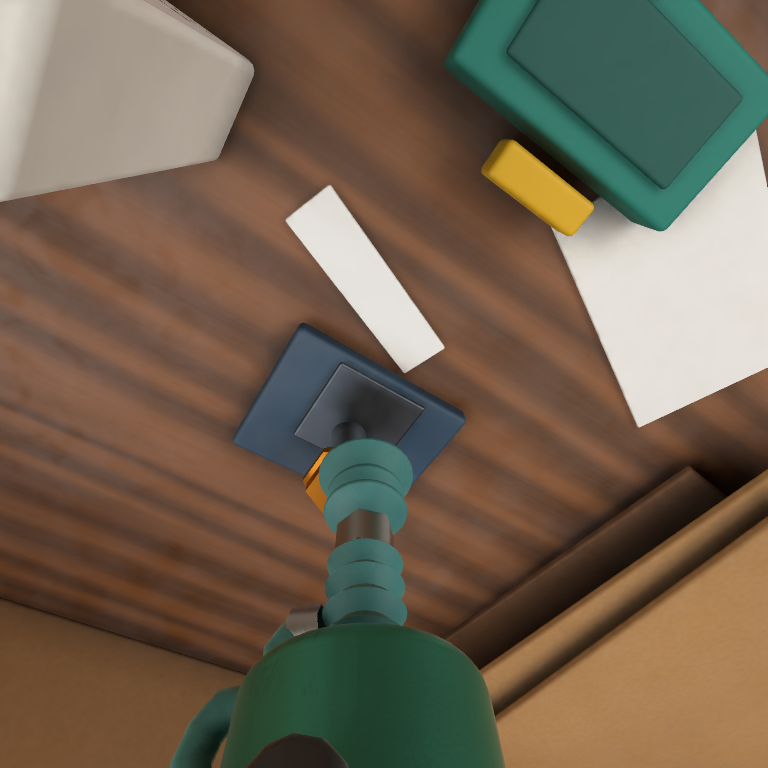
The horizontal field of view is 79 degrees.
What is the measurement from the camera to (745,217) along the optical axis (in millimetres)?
285

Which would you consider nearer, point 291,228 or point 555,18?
point 555,18

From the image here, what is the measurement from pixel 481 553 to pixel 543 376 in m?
0.187

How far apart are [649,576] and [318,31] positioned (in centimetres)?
42.6

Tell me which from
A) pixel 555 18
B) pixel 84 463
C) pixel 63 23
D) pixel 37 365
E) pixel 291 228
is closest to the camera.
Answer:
pixel 63 23

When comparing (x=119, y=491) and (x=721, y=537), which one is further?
(x=119, y=491)

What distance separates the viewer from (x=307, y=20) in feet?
0.771

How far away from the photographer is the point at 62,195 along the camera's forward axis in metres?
0.271

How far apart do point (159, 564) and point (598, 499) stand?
397 millimetres

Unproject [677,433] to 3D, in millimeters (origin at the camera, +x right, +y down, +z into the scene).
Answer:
(234, 39, 367)

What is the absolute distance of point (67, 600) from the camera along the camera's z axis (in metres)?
0.442

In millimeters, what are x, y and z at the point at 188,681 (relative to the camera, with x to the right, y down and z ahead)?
(-198, 301, 467)

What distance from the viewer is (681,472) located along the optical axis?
368 mm

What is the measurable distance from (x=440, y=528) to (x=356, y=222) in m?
0.270

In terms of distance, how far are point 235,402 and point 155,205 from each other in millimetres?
140

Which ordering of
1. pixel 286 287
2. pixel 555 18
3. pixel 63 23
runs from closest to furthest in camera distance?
1. pixel 63 23
2. pixel 555 18
3. pixel 286 287

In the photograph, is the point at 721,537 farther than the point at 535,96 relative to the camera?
Yes

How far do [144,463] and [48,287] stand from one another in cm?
14.6

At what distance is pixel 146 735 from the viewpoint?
0.416m

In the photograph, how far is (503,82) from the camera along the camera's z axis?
22.1 cm

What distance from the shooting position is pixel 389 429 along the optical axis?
33.4 centimetres

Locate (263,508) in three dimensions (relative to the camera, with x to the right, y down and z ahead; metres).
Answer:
(-0.103, 0.106, 0.393)

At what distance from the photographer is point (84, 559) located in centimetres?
41.6
